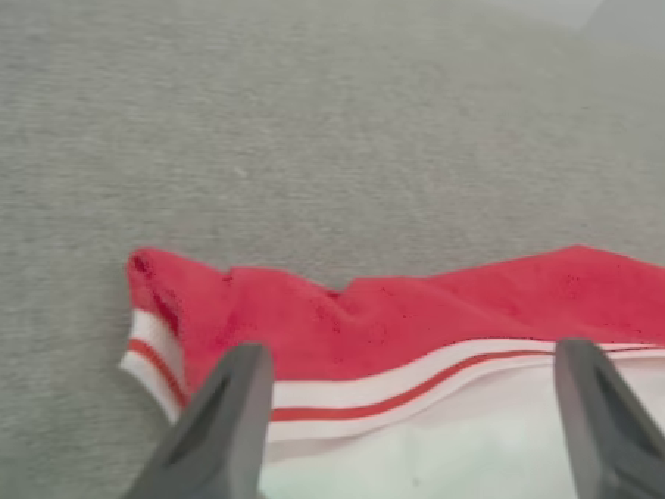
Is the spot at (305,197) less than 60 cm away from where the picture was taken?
Yes

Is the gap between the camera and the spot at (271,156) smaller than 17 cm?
No

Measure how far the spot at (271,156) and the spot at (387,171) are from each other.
It's about 4.6 cm.

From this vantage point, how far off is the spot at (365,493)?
Maybe 15.3 cm.

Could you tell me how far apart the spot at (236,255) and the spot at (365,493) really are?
About 9.0 cm.

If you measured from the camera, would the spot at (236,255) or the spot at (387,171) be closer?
The spot at (236,255), by the look of it.

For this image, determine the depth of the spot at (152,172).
Roughly 22.6 cm.

